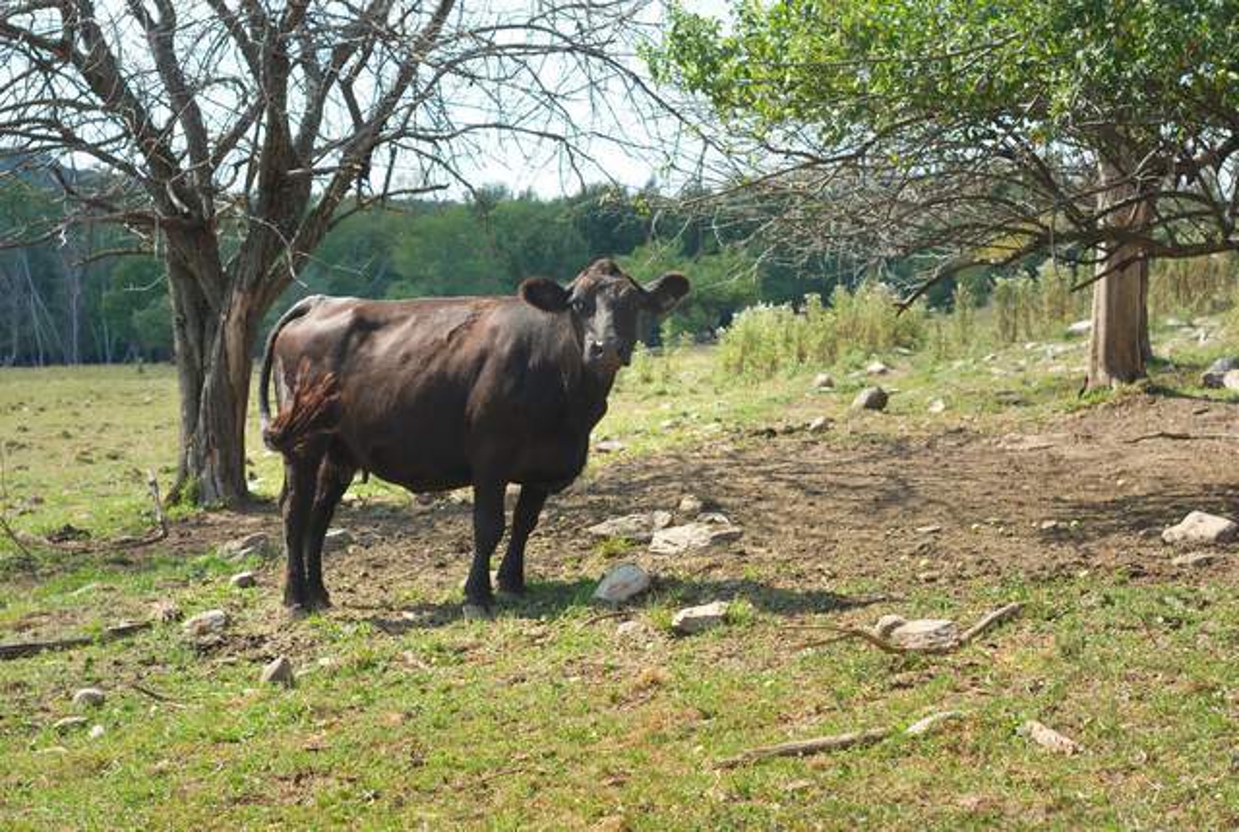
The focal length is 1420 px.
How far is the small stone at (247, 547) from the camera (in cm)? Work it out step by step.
Edges: (217, 551), (270, 542)
Real span ≈ 40.0 cm
Apparent span = √((270 - 217)² + (551 - 542)²) = 54 px
Distance from the camera = focal length × real span / apparent span = 1420 × 40.0 / 54 = 1051.9 cm
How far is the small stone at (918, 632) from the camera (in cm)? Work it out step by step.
Edges: (886, 635), (957, 635)
Real span ≈ 33.5 cm
Apparent span = 957 - 886 = 71 px
Distance from the camera = focal length × real span / apparent span = 1420 × 33.5 / 71 = 670.0 cm
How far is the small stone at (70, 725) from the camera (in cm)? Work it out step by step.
Edges: (52, 727), (89, 719)
Real span ≈ 18.4 cm
Apparent span = √((89 - 52)² + (727 - 719)²) = 38 px
Distance from the camera = focal length × real span / apparent span = 1420 × 18.4 / 38 = 687.6 cm
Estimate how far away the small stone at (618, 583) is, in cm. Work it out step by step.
Edges: (593, 598), (646, 569)
Real span ≈ 34.4 cm
Apparent span = √((646 - 593)² + (598 - 569)²) = 60 px
Distance from the camera = focal length × real span / apparent span = 1420 × 34.4 / 60 = 814.1 cm
